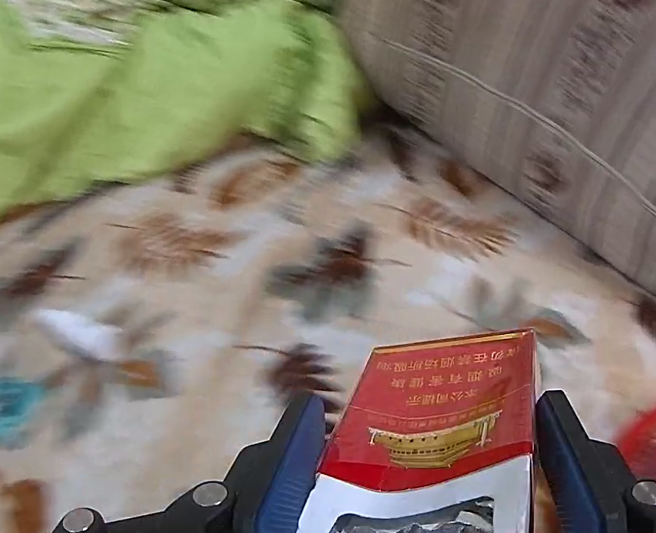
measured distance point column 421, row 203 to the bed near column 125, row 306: 0.391 m
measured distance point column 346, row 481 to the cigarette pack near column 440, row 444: 0.024 m
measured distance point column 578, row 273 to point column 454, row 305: 0.173 m
